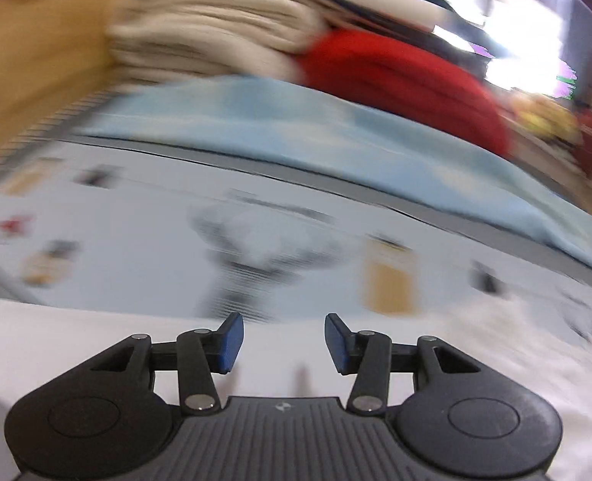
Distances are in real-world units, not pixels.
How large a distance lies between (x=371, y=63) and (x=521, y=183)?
19.37 inches

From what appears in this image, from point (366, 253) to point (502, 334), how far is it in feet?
0.71

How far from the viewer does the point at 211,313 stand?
251 mm

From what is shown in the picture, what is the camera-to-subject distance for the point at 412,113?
578 mm

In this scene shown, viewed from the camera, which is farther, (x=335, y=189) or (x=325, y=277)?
(x=335, y=189)

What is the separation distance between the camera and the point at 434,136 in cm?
57.1

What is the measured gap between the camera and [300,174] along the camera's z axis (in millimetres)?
459

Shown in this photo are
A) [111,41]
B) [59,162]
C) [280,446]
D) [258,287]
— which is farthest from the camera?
[111,41]

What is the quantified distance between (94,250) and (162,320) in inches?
5.38

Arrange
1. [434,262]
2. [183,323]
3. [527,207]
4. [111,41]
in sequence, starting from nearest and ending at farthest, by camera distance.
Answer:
[183,323], [434,262], [527,207], [111,41]

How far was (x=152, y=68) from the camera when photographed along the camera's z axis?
608 millimetres

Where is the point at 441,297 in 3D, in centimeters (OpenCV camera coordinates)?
(17.8, 6.9, 31.2)

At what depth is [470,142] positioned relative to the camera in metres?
0.58

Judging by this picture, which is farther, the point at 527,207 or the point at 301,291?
the point at 527,207

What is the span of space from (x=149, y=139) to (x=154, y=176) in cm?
14.2

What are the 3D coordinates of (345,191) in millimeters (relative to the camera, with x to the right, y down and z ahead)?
(79, -78, 444)

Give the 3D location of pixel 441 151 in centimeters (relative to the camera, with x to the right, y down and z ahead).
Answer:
(33.6, -20.6, 57.4)

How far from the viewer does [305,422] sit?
0.05 metres

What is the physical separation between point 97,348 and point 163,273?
0.355ft

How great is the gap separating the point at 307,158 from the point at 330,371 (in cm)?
35.1

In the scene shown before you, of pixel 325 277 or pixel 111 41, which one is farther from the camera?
pixel 111 41

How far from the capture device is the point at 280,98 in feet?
1.81

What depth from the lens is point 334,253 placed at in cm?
33.8
